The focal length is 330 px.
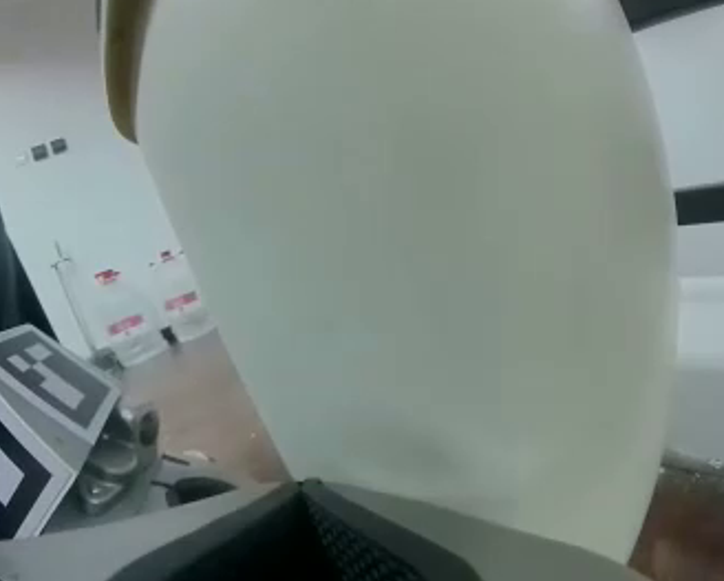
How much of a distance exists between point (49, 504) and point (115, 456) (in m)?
0.055

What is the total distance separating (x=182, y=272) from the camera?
6.585 feet

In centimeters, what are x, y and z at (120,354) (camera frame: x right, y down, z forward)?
(-149.3, 39.1, 171.6)

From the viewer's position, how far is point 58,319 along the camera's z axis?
160.5 centimetres

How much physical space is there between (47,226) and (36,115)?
84.6cm

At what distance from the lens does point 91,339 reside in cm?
172.0

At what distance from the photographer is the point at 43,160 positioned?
157.1 cm

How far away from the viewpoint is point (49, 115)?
1.582 m

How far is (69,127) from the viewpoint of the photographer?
1.672 m

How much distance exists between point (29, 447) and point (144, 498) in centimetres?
7.1

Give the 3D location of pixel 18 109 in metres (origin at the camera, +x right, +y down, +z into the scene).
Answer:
(-2.312, -1.344, 1.439)

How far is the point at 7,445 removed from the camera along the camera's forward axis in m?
0.066

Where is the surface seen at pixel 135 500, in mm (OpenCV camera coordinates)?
(-102, 98, 116)

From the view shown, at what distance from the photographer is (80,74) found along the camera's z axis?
1695 millimetres

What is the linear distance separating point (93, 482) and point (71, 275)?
2.357 meters

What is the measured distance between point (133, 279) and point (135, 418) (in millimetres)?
2229

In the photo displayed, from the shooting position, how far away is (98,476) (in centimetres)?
10.5
